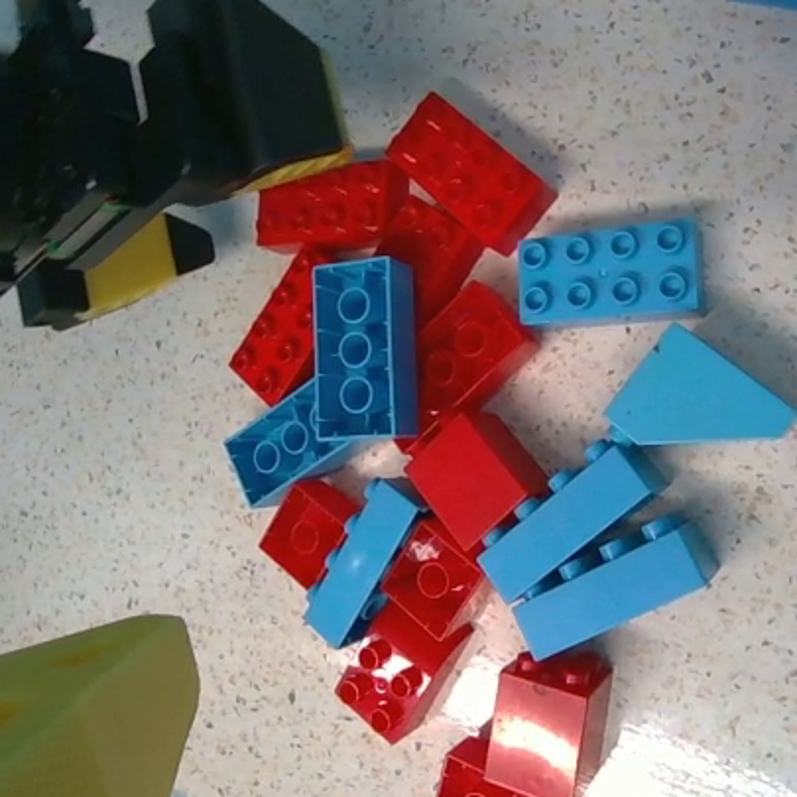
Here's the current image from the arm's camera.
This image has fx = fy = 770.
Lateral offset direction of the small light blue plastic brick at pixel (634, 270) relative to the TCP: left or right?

Right

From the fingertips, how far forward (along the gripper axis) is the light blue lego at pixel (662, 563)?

12.0 centimeters

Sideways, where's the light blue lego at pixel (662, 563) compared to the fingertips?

4.7 centimeters right

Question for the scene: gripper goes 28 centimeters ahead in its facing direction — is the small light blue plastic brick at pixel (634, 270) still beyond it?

No

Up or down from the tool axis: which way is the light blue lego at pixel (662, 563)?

Down

